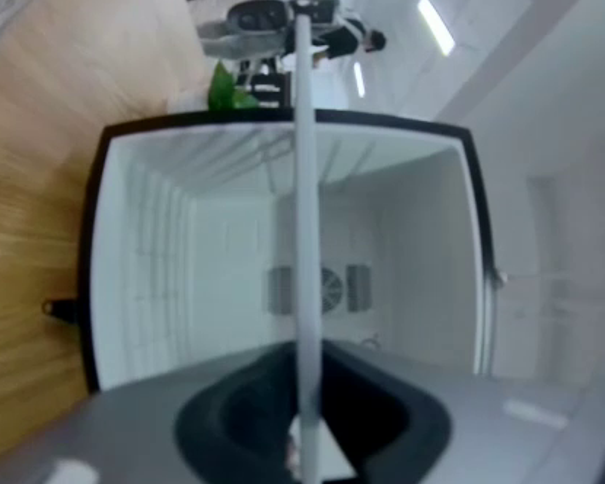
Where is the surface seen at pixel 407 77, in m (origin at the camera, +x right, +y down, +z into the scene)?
(1.654, -2.562, 2.737)

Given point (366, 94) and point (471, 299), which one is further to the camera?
point (366, 94)

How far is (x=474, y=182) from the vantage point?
208 millimetres

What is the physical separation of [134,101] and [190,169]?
0.176 meters

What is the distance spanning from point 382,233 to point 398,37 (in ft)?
14.186

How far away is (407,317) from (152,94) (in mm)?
585

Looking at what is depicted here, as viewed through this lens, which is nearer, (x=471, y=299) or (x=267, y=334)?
(x=471, y=299)

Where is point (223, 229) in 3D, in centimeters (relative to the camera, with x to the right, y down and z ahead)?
(-14.1, -2.2, 37.9)

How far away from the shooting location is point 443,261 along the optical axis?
0.806 feet

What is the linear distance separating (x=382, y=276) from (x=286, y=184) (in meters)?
0.237

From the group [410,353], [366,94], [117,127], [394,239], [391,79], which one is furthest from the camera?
[366,94]

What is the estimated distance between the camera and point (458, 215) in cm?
22.0

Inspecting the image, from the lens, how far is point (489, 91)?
0.865m

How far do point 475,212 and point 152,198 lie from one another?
1.322 ft

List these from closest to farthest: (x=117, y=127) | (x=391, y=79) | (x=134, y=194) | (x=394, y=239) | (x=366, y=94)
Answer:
(x=117, y=127)
(x=134, y=194)
(x=394, y=239)
(x=391, y=79)
(x=366, y=94)

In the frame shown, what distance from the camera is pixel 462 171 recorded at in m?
0.211

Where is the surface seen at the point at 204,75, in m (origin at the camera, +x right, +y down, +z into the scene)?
(-0.279, -0.472, 0.498)

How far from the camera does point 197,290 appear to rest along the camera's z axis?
1.192ft

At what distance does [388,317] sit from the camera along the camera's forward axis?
38.0cm

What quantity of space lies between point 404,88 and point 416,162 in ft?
12.459

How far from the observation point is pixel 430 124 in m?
0.211

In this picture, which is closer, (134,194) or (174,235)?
(134,194)

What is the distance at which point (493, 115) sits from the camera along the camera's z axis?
1039 mm
